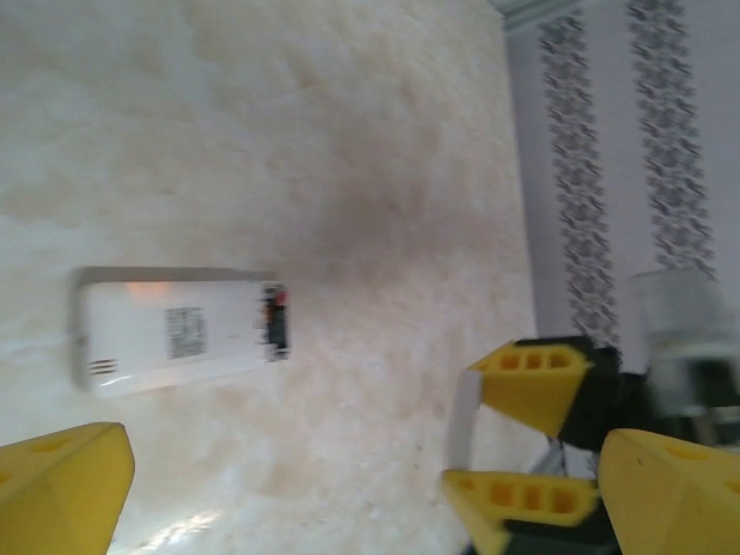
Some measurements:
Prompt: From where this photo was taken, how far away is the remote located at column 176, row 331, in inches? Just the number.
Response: 9

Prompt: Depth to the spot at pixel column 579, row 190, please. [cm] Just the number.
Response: 78

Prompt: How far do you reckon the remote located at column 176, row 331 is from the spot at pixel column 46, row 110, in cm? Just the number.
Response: 12

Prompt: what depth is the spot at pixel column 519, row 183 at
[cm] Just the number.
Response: 75

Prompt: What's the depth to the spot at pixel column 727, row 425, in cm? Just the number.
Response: 15

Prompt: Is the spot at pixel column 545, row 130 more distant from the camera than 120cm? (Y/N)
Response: N

